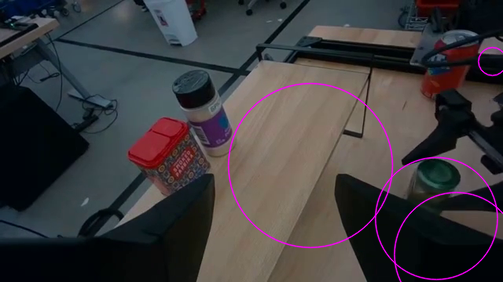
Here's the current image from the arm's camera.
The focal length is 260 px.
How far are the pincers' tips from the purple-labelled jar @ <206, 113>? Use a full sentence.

The purple-labelled jar @ <206, 113> sits 20.4 centimetres from the gripper's fingertips.

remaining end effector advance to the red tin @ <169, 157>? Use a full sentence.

Projected onto the approach axis, the distance from the fingertips to the red tin @ <169, 157> comes to 15.6 centimetres.

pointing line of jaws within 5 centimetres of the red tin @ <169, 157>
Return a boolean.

false

